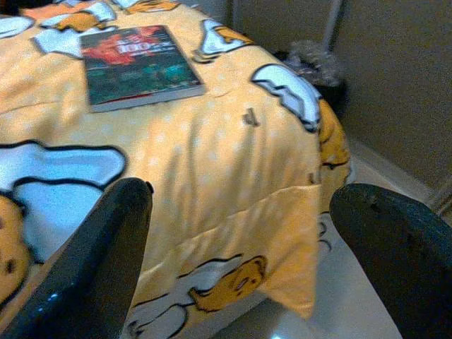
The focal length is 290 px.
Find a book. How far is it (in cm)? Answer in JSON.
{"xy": [137, 66], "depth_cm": 39.3}
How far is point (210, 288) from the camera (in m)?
0.424
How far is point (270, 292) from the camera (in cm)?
51.3
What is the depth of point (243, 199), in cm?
37.0
